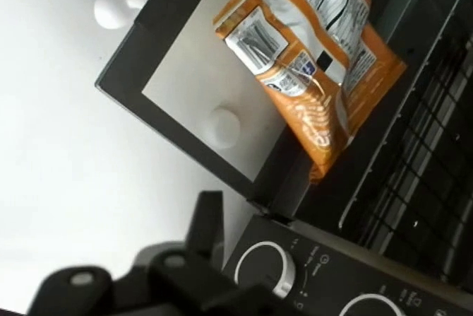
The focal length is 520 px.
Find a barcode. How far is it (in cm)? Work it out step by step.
Pixel: (255, 40)
Edge pixels: (240, 22), (274, 60)
Span in the image = sqrt((274 - 240)^2 + (60 - 22)^2) = 51 px
Real span ≈ 3.0 cm
Distance from the camera = focal length * real span / span in the image = 520 * 3.0 / 51 = 30.6 cm
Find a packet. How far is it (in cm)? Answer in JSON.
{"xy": [294, 26], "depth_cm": 32.4}
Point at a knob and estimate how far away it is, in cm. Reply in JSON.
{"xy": [265, 266], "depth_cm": 35.1}
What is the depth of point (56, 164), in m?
0.323
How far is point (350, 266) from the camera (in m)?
0.333
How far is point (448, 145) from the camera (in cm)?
51.0
